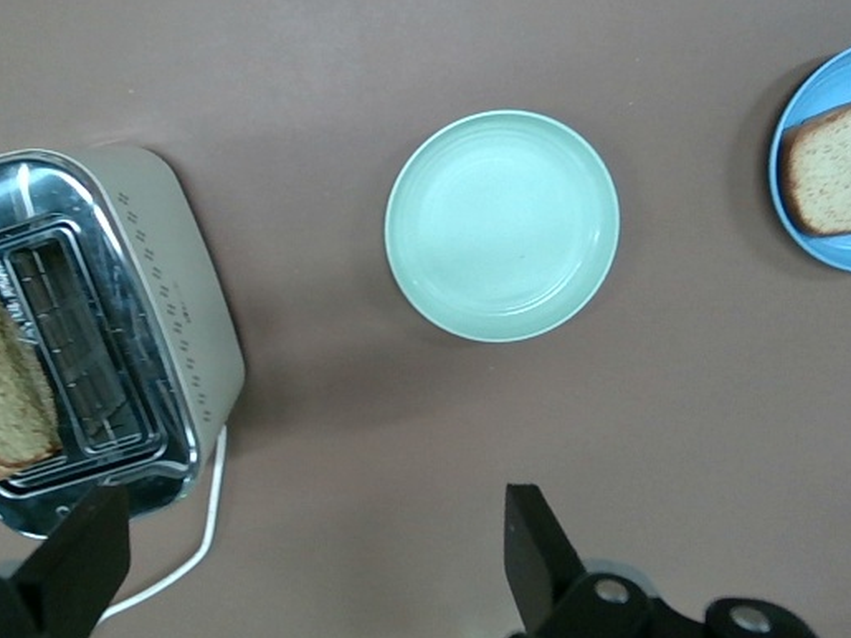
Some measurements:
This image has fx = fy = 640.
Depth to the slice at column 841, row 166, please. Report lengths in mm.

It's 531 millimetres away.

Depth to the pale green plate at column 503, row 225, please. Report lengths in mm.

It's 559 millimetres away.

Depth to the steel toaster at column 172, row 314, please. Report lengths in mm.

It's 428 millimetres away.

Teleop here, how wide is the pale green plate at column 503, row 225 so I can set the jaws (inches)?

Best guess: 7.9 inches.

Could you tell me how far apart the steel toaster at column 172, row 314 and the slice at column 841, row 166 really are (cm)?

About 55.1 centimetres.

